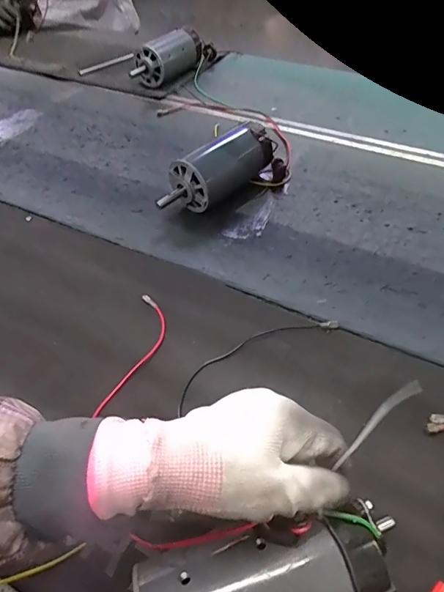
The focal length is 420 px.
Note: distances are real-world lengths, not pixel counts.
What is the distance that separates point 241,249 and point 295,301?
0.117 meters

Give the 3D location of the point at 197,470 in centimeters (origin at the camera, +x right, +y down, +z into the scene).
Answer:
(-1.3, 9.1, 21.7)

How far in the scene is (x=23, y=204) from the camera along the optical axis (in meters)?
0.635

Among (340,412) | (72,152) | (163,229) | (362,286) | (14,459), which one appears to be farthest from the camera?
(72,152)

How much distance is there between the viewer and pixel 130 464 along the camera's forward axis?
0.215 meters

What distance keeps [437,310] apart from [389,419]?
168 millimetres

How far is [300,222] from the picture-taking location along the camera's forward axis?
614 mm

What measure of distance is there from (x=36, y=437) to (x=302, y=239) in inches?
17.65

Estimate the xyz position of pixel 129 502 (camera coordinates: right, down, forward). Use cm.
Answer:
(-4.8, 10.6, 21.4)

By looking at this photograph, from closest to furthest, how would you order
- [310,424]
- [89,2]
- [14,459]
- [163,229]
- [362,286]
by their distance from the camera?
1. [14,459]
2. [310,424]
3. [362,286]
4. [163,229]
5. [89,2]

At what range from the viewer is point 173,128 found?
813mm

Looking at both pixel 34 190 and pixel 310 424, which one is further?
pixel 34 190

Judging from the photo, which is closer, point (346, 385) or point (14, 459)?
point (14, 459)

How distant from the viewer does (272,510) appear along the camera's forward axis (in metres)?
0.222

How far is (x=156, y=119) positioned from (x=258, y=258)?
1.490 ft

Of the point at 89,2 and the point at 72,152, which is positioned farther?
the point at 89,2

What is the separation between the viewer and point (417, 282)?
1.719 ft

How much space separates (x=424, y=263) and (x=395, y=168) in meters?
0.222

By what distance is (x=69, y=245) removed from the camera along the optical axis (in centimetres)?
56.7

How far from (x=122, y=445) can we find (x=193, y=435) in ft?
0.126

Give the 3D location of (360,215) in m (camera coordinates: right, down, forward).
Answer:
(0.206, -0.121, 0.620)

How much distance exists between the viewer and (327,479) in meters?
0.243

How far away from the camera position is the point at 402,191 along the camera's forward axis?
65.2 cm
